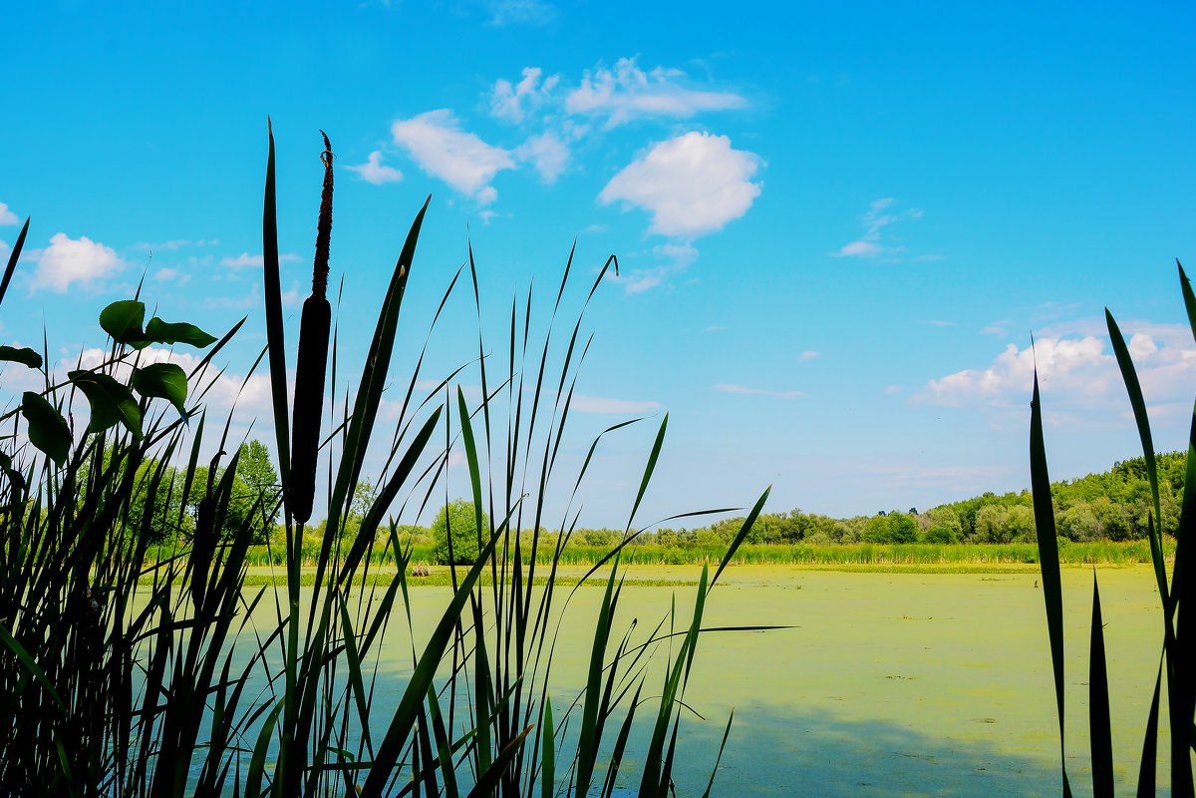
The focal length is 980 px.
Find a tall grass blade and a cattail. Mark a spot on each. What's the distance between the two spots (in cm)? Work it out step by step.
Tall grass blade: pixel (273, 315), depth ~ 81.1 cm
Cattail: pixel (312, 360), depth ~ 81.5 cm
Offset across the image ~ 4.9 cm
Depth offset = 81.5 - 81.1 = 0.4 cm
Straight-line distance = sqrt(offset across the image**2 + depth offset**2) = sqrt(4.9**2 + 0.4**2) = 4.9 cm
